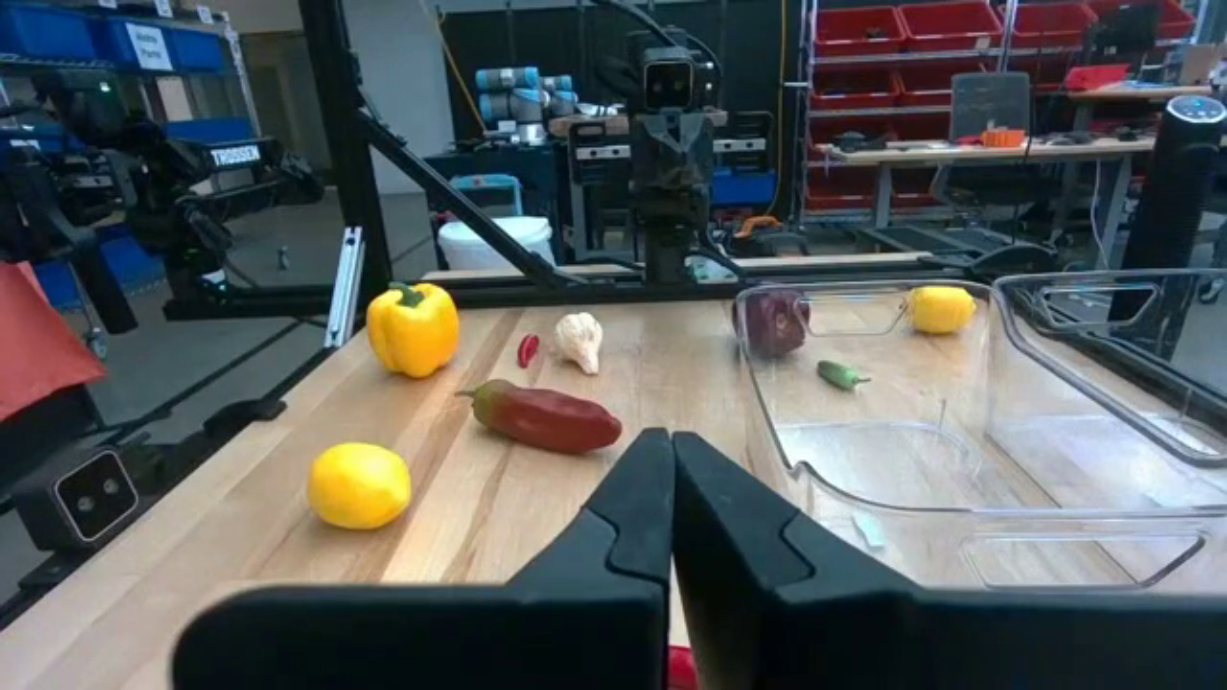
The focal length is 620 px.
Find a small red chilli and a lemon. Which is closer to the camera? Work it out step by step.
Small red chilli: at (530, 344), depth ≈ 62.4 cm
Lemon: at (359, 489), depth ≈ 35.6 cm
Compare the depths: 35.6 < 62.4
Closer to the camera: lemon
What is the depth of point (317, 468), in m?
0.37
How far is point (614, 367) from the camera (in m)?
0.58
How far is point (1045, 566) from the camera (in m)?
0.32
